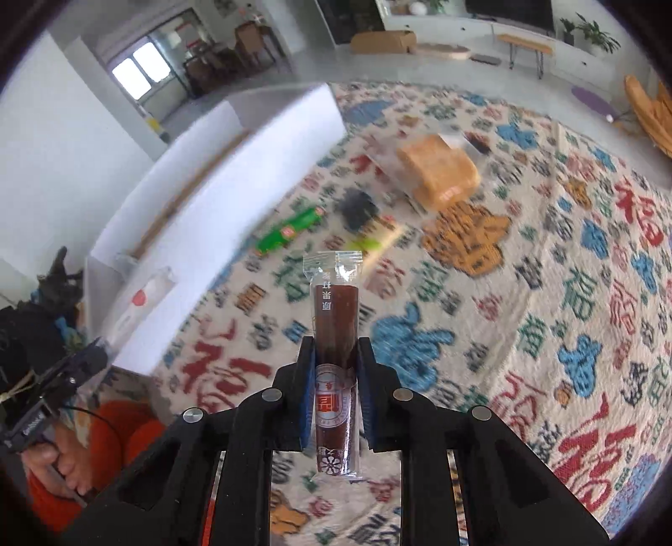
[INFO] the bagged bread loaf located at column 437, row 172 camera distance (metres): 0.23
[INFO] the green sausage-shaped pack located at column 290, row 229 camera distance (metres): 0.30
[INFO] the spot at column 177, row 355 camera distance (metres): 0.29
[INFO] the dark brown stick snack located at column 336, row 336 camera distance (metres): 0.11
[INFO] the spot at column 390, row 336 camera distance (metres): 0.23
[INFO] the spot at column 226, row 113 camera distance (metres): 0.47
